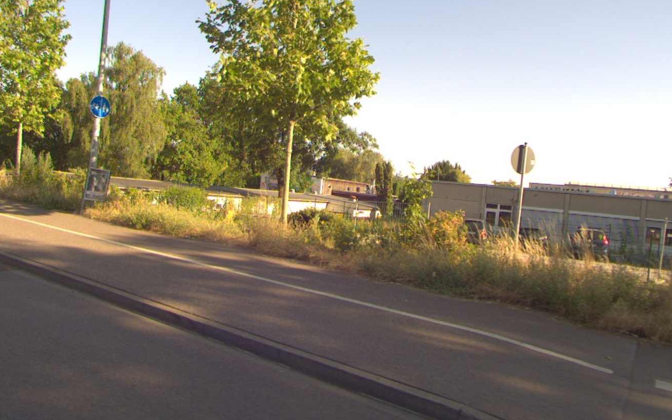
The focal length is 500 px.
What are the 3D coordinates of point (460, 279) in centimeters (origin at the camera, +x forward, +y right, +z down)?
(800, 199, 107)

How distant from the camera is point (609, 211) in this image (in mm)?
35136

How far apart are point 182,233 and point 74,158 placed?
4830 cm

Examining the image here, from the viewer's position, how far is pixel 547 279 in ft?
23.4

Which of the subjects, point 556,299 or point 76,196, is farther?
point 76,196

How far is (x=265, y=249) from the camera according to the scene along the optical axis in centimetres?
975

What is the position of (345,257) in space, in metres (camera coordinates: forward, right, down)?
(9.50, 0.18, 0.87)

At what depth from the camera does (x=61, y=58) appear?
1850 centimetres

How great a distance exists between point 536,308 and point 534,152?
4.42 m

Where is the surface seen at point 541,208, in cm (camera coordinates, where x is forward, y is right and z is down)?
(3718, 1525, -9)

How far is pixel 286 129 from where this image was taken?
39.1 feet

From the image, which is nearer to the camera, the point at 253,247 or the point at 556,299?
the point at 556,299

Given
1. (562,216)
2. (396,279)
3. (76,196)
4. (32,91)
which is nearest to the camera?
(396,279)

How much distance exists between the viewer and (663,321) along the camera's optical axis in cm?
668

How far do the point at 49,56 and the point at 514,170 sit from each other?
15807mm

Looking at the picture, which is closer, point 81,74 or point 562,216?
point 562,216

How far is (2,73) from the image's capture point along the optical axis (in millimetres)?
16897

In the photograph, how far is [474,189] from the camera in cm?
3955

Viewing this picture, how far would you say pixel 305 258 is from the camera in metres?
9.47

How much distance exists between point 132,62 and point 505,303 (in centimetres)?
5459

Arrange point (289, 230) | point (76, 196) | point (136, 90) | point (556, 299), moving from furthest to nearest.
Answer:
point (136, 90)
point (76, 196)
point (289, 230)
point (556, 299)

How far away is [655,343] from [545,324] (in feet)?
4.37

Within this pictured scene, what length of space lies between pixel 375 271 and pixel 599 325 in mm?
3440
